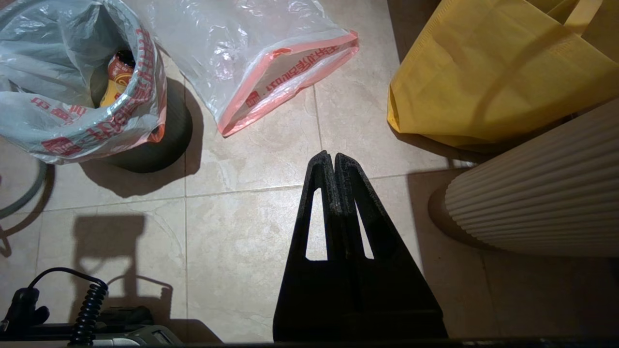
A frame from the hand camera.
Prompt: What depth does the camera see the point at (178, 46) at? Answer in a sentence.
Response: The image puts the point at (178, 46) at a depth of 0.673 metres.

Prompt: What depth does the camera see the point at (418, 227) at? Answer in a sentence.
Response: The image puts the point at (418, 227) at a depth of 0.660 metres.

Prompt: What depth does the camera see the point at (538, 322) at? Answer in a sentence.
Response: The image puts the point at (538, 322) at a depth of 0.618 metres.

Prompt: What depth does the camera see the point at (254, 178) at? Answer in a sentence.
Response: The image puts the point at (254, 178) at a depth of 0.680 metres.

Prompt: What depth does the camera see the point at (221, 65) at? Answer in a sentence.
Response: The image puts the point at (221, 65) at a depth of 0.662 metres.

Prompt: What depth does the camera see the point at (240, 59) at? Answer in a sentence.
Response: The image puts the point at (240, 59) at a depth of 0.647 metres.

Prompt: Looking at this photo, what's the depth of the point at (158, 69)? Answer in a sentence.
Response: From the viewpoint of this photo, the point at (158, 69) is 0.484 metres away.

